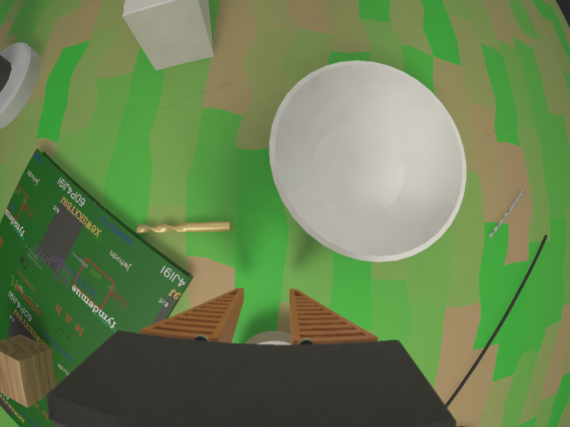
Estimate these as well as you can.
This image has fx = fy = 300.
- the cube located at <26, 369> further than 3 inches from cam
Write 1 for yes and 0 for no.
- 1
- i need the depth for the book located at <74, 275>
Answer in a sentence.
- Looking through the camera, the book located at <74, 275> is about 6.5 inches away.
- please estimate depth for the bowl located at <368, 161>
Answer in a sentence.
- From the viewpoint of this photo, the bowl located at <368, 161> is 7.4 inches away.
